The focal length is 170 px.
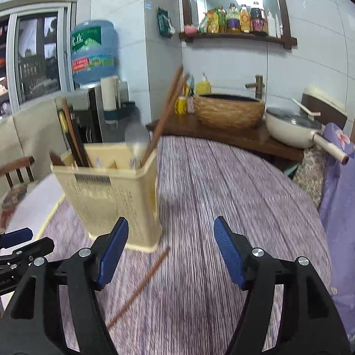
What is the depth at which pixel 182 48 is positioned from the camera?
3.050ft

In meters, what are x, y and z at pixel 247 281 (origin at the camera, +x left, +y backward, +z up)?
(-0.032, -0.060, -0.047)

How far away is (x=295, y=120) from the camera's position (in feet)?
1.682

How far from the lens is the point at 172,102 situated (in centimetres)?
19.5

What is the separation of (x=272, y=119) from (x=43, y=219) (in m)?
0.836

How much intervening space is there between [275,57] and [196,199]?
1016 mm

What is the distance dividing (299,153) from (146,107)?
0.804 metres

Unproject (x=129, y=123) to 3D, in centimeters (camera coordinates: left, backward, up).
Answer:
(29.2, -97.2, 33.5)

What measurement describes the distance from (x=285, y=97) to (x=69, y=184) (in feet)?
3.752

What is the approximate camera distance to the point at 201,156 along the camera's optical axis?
519mm

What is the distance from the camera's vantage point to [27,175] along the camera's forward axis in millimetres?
629

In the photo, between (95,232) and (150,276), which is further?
(95,232)

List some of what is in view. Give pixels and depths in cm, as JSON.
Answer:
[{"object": "loose brown chopstick", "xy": [139, 286], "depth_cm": 19.7}, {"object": "white pan", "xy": [296, 126], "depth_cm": 50.2}, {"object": "wicker-clad basin", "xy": [227, 108], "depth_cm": 65.0}]

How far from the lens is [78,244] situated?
252mm

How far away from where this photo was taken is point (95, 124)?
753 millimetres

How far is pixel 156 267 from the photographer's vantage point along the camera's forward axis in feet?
0.739

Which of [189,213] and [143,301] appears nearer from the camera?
[143,301]

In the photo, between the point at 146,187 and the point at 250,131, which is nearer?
the point at 146,187
